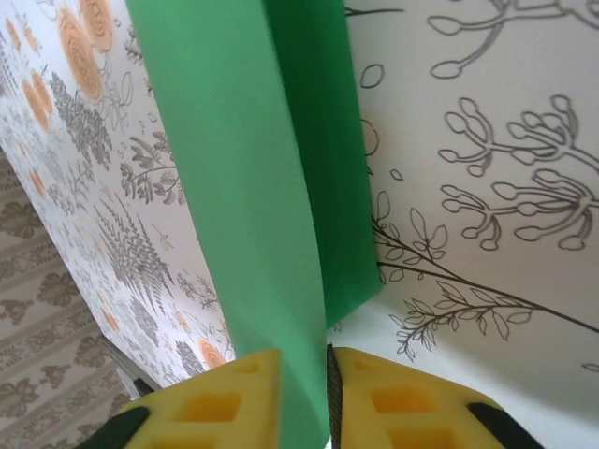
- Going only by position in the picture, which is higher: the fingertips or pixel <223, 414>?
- The fingertips are higher in the picture.
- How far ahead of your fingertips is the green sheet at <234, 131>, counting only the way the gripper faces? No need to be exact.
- 1 in forward.
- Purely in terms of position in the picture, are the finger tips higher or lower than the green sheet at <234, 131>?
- The finger tips are lower in the picture.
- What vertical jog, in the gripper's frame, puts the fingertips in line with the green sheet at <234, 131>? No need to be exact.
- The gripper should go 2 in up.
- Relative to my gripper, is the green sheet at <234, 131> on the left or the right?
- Should be left.
